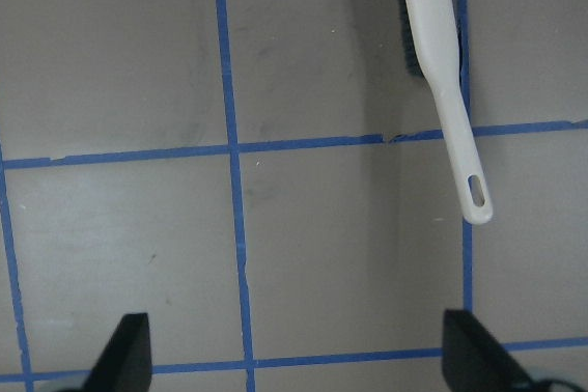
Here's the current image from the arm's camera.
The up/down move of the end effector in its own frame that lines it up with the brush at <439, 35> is 13.3 centimetres up.
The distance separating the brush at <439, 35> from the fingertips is 33.9 centimetres.
